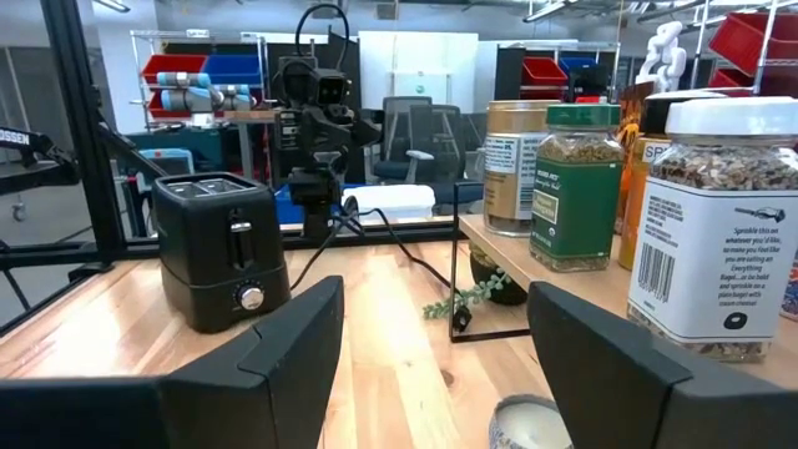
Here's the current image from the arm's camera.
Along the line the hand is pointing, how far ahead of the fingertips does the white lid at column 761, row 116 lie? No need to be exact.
That'd be 5 cm.
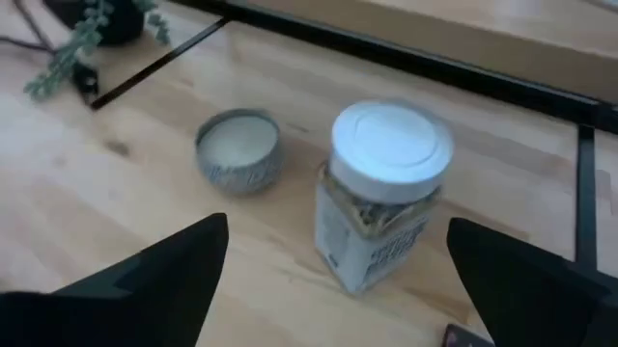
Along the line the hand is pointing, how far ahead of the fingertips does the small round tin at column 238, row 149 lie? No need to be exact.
That'd be 11 cm.
